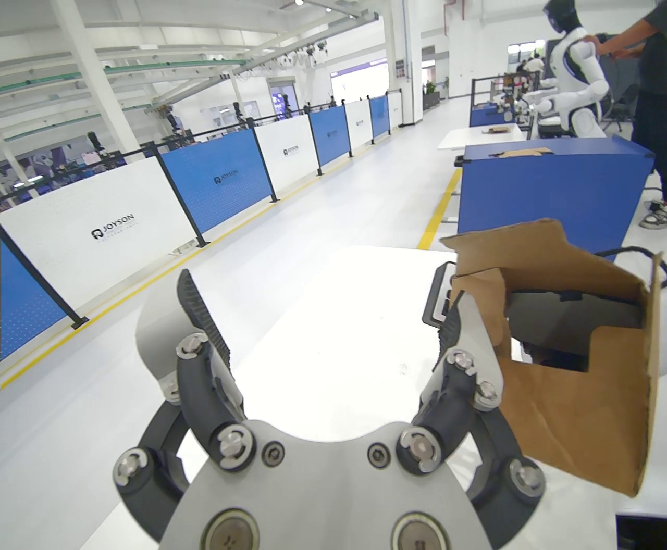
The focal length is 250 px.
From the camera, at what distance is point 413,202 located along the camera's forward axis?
278.2cm

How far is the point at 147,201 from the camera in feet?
7.95

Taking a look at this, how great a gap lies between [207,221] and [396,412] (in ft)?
10.44

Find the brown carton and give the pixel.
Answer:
(574, 405)

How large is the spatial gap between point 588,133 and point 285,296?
2.43m

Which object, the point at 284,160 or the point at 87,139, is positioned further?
the point at 87,139

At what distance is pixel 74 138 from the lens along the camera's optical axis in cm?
432.1

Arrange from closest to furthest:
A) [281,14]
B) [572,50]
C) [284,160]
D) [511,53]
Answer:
[572,50] → [284,160] → [511,53] → [281,14]

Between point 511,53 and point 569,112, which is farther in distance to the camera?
point 511,53

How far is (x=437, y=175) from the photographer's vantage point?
3.34 meters

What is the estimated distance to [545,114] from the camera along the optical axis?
1663 millimetres

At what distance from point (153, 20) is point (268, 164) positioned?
373.5 cm

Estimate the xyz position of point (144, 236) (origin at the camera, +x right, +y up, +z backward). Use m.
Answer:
(-1.818, 0.457, -2.464)

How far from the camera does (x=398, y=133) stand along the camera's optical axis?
6.47 meters

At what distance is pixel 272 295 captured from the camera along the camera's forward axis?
74.05 inches

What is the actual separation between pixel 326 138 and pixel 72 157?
15.907 feet

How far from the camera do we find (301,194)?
12.723 feet

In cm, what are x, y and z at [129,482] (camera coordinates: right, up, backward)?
(-5.2, -5.4, -6.1)
